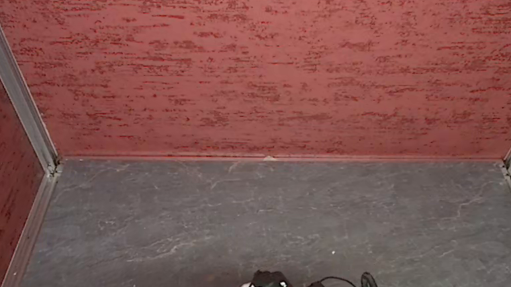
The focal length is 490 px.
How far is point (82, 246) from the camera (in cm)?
108.0
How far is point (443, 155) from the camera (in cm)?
127.1
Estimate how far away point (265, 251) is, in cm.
106.8
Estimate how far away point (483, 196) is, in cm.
118.0
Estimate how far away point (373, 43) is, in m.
1.01
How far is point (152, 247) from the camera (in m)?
1.07
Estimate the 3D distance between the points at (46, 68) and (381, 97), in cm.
75.4
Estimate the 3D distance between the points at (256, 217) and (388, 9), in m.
0.52
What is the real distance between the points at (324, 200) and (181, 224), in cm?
34.2
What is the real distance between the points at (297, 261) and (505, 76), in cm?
61.8
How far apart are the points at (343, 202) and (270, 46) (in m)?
0.40
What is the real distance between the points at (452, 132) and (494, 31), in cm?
27.4
